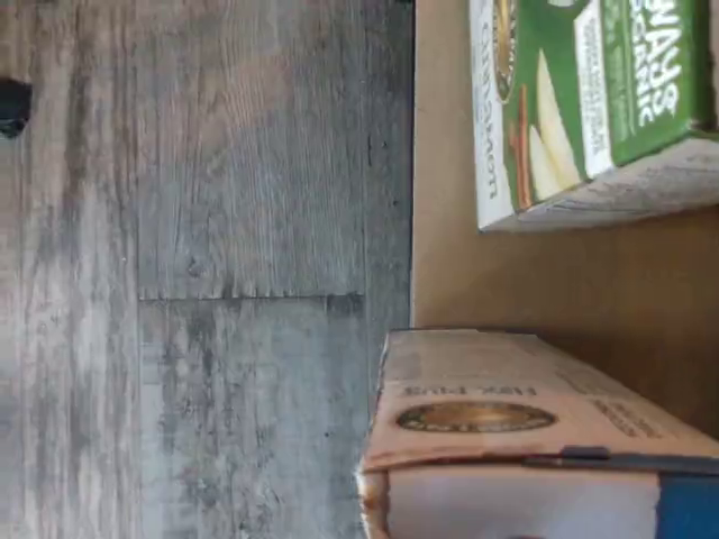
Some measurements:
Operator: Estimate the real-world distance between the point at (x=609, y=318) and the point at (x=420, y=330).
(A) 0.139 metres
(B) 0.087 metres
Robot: (B)
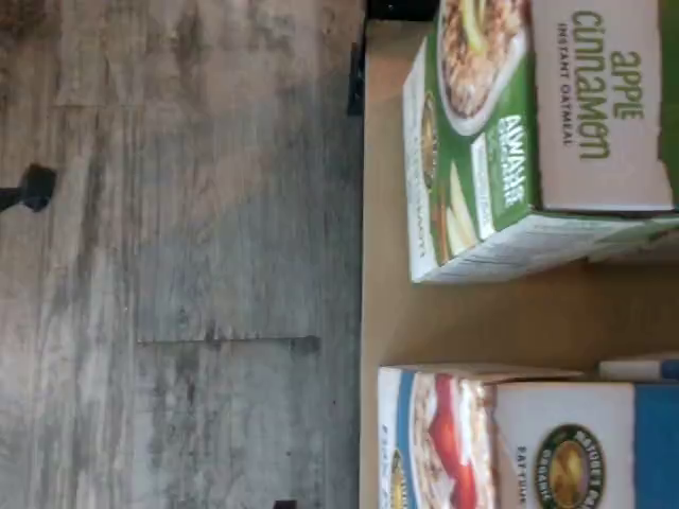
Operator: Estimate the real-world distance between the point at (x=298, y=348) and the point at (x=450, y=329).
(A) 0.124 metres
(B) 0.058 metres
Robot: (A)
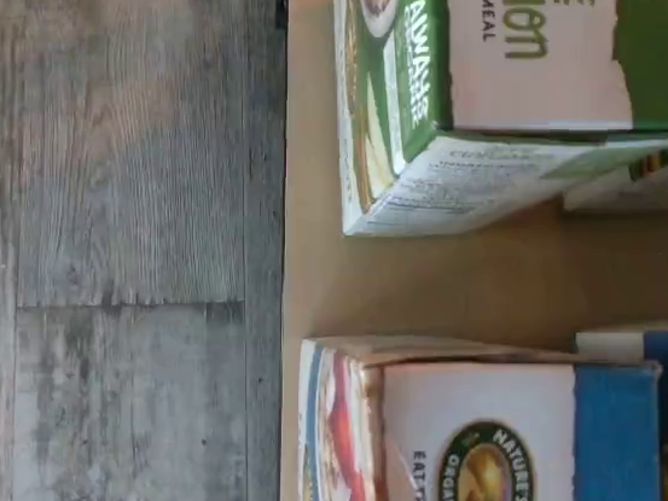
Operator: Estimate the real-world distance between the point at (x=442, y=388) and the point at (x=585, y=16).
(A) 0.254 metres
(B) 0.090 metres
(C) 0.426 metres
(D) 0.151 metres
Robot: (B)
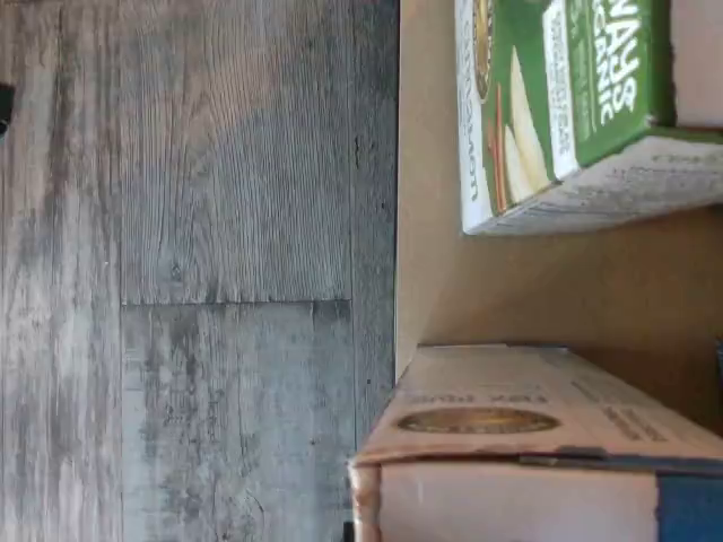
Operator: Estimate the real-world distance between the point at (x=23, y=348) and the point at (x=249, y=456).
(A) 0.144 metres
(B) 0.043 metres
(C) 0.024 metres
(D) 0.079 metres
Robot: (A)
